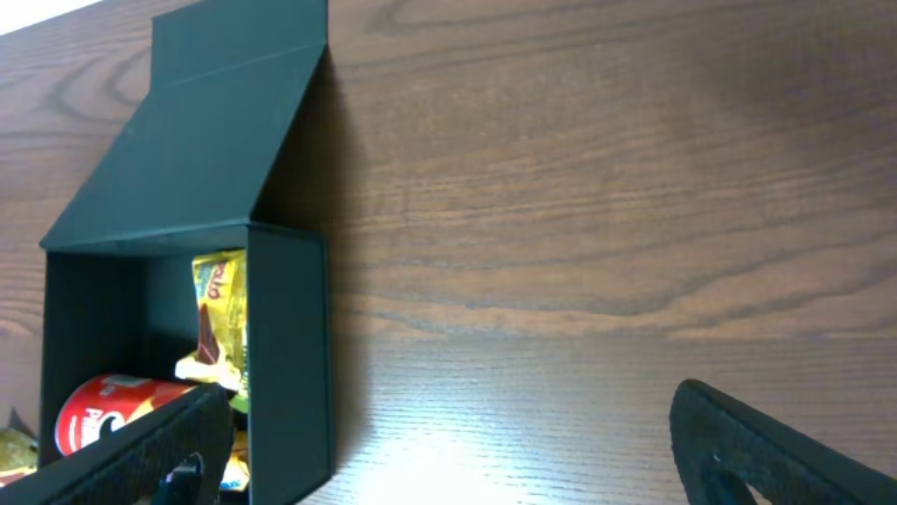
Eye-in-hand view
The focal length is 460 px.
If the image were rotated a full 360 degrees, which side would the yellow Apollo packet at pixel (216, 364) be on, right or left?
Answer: left
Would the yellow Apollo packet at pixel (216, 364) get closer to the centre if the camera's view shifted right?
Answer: no
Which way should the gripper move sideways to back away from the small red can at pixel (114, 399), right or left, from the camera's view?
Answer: right
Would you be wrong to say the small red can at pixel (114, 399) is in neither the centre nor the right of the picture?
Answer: no
